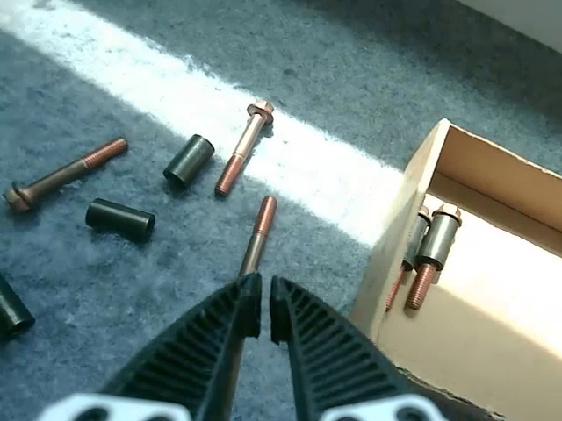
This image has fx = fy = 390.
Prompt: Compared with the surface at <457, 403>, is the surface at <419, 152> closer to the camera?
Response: No

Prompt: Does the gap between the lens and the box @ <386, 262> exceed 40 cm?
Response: No

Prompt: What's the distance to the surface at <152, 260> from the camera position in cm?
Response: The surface at <152, 260> sits about 23.2 cm away.

